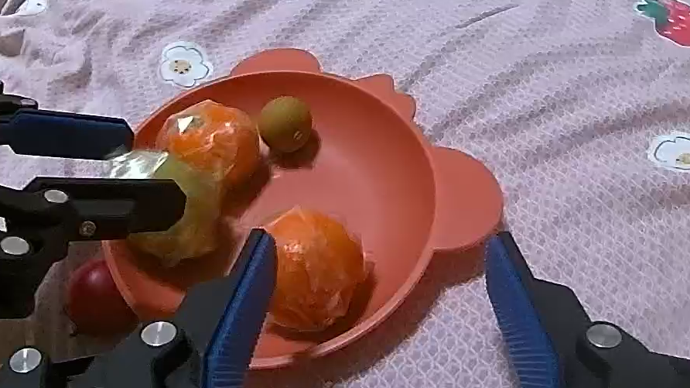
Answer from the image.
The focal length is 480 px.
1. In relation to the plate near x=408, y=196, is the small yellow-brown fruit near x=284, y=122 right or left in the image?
left
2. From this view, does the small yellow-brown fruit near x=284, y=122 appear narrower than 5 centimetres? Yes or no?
yes
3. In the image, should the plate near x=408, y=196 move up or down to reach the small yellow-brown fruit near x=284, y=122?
up
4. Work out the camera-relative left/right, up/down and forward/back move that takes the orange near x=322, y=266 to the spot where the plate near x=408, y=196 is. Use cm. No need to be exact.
right: 3 centimetres, up: 2 centimetres and forward: 3 centimetres
